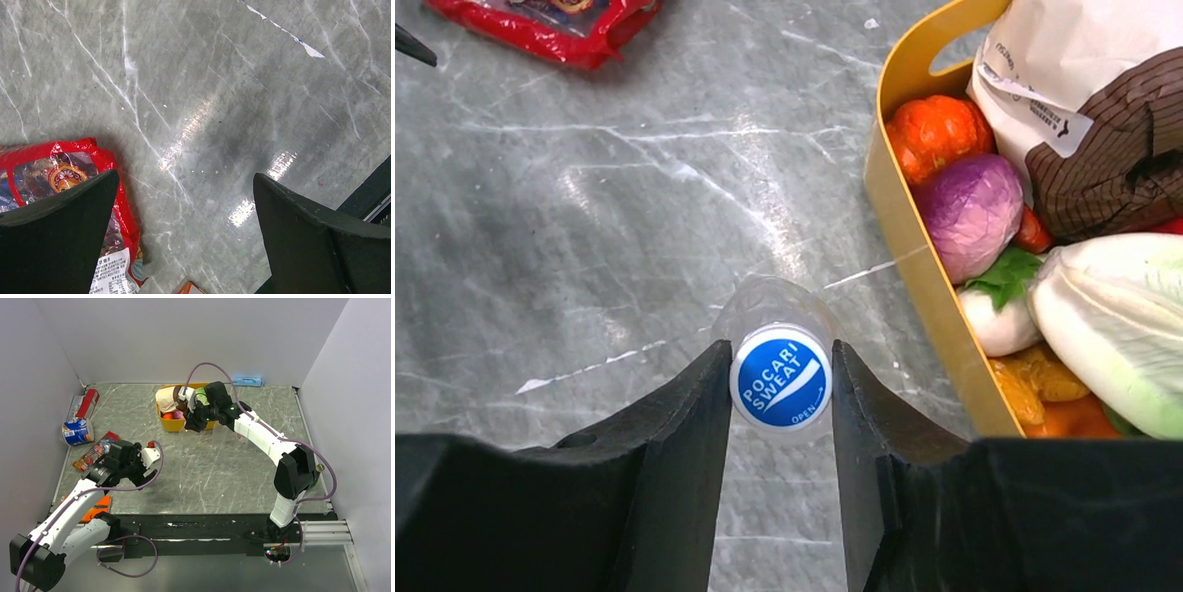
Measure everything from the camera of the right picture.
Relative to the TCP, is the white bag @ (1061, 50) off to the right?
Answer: Yes
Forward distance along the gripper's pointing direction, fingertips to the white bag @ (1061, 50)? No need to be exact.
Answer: Around 16 cm to go.
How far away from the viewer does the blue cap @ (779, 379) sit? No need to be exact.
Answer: The blue cap @ (779, 379) sits about 13 cm away.
